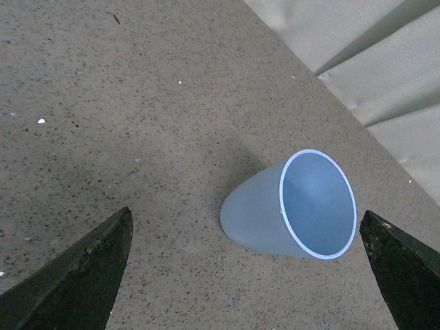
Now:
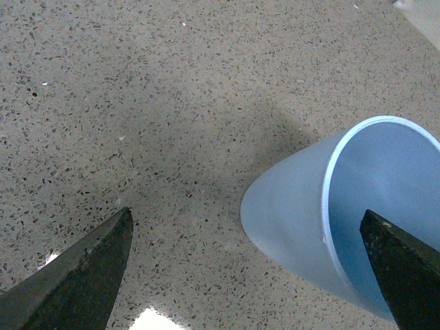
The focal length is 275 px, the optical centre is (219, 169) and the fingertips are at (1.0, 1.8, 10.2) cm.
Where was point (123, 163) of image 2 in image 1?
[138, 178]
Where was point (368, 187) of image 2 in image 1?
[304, 195]
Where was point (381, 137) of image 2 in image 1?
[309, 162]
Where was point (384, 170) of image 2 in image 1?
[312, 184]
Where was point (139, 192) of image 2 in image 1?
[149, 199]
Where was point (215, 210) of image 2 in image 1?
[202, 214]
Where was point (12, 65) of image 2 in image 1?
[62, 104]
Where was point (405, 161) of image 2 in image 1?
[323, 179]
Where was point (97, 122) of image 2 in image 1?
[120, 148]
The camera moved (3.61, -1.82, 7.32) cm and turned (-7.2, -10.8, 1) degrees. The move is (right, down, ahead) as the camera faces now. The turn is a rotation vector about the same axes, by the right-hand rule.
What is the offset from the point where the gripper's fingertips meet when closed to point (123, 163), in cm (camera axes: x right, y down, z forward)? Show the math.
In image 1: (138, 178)
Lens distortion: small
With the camera's turn undone = (138, 178) rotated by (7.2, 10.8, -1) degrees = (192, 144)
Parallax in x = 192 - 123 = 69 px
Pixels from centre = 192 - 219 = -27 px
Depth = (focal length × move right - pixels from centre × move ahead) / parallax = (275 × 3.61 - (-27) × 7.32) / 69 = (992.75 - (-197.64)) / 69 = 1190.39 / 69 = 17.3 cm
Right of the camera = (x - centre x) × depth / focal length = (123 - 219) × 17.3 / 275 = -6.0 cm
Down from the camera = (y - centre y) × depth / focal length = (163 - 169) × 17.3 / 275 = -0.4 cm
Offset = (right, down, depth) - fingertips = (-6.0, -0.4, 17.3) - (1.0, 1.8, 10.2) = (-7.0, -2.2, 7.1) cm
Between the fingers? no
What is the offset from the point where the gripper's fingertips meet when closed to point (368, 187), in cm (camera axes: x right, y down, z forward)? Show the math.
In image 1: (304, 195)
Lens distortion: small
With the camera's turn undone = (304, 195) rotated by (7.2, 10.8, -1) degrees = (365, 159)
Parallax in y = 159 - 187 = -28 px
Pixels from centre = 159 - 169 = -10 px
Depth = (focal length × move down - pixels from centre × move ahead) / parallax = (275 × (-1.82) - (-10) × 7.32) / (-28) = (-500.5 - (-73.2)) / (-28) = -427.3 / (-28) = 15.3 cm
Right of the camera = (x - centre x) × depth / focal length = (368 - 219) × 15.3 / 275 = 8.3 cm
Down from the camera = (y - centre y) × depth / focal length = (187 - 169) × 15.3 / 275 = 1.0 cm
Offset = (right, down, depth) - fingertips = (8.3, 1.0, 15.3) - (1.0, 1.8, 10.2) = (7.3, -0.8, 5.1) cm
Between the fingers? no
